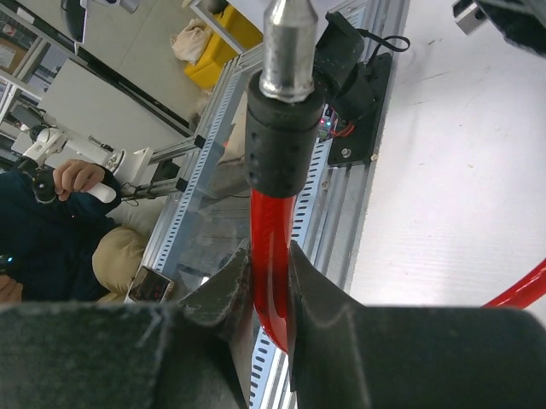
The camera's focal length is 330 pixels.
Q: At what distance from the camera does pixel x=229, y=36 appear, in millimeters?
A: I'd say 2361 millimeters.
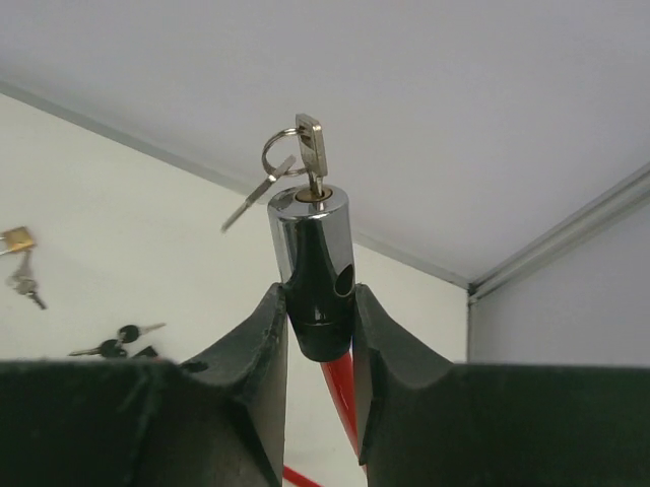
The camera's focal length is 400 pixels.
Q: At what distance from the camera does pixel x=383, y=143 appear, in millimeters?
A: I'd say 550 millimeters.
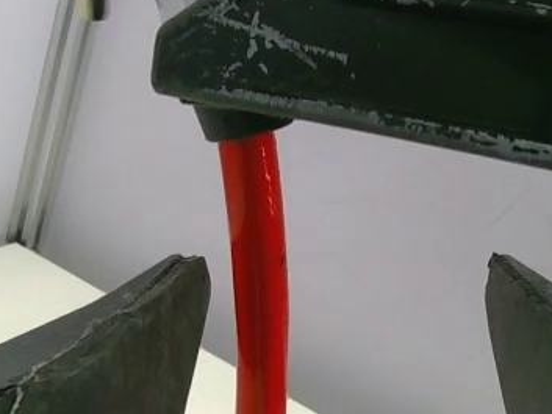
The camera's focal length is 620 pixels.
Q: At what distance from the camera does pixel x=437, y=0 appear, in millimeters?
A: I'd say 97 millimeters.
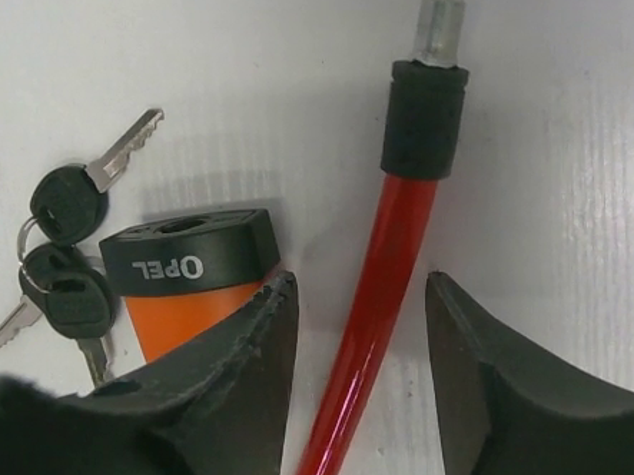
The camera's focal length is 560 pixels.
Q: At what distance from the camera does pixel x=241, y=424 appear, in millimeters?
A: I'd say 83 millimeters.
